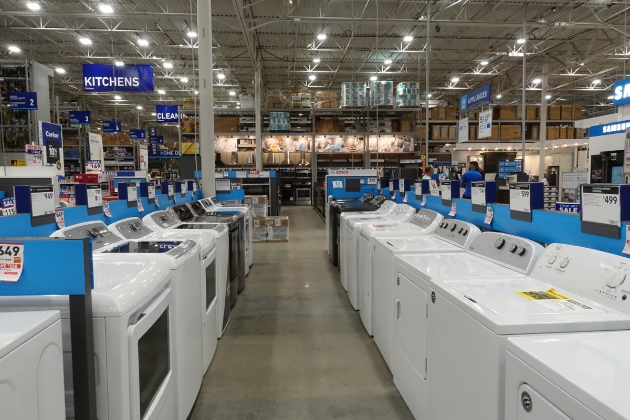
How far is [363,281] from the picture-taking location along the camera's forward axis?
3.37 metres

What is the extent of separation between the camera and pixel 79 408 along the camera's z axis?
119 cm

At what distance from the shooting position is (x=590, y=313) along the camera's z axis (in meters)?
1.29

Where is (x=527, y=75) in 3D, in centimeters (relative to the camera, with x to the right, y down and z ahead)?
(830, -526, 1454)

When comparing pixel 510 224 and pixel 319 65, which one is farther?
pixel 319 65

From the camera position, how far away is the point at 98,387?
1293 mm

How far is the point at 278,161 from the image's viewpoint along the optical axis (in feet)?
42.5

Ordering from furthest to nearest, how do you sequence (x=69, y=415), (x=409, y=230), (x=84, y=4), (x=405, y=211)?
(x=84, y=4), (x=405, y=211), (x=409, y=230), (x=69, y=415)

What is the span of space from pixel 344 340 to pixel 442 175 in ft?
20.4

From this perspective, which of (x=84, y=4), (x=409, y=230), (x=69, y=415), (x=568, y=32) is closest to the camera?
(x=69, y=415)

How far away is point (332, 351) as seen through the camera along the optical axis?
2.99 m

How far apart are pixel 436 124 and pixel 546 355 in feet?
39.7

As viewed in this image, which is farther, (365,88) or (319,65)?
(319,65)

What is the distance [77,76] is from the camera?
584 inches

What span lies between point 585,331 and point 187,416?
1.97 m

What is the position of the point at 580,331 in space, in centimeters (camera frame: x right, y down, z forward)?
(87, 40, 122)

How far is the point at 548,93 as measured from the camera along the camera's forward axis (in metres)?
16.3

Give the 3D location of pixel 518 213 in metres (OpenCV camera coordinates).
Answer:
(1.22, 0.02, 2.24)

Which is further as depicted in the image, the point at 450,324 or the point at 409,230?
the point at 409,230

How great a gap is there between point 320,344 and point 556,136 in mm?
12281

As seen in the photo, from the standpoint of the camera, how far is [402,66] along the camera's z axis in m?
14.4

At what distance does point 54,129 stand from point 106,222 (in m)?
6.11

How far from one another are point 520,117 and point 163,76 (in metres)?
13.1
